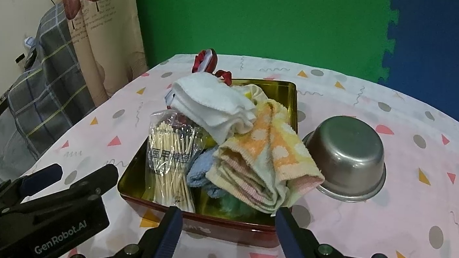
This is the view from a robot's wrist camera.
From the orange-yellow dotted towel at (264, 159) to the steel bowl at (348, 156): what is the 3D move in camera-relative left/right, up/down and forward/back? 10.1cm to the right, 0.3cm up and 2.9cm forward
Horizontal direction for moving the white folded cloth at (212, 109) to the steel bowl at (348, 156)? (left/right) Right
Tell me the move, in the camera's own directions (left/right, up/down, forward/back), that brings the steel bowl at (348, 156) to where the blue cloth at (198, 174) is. 15.8cm to the left, 1.7cm down and 0.2cm back
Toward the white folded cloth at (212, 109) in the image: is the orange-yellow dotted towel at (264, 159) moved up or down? Up
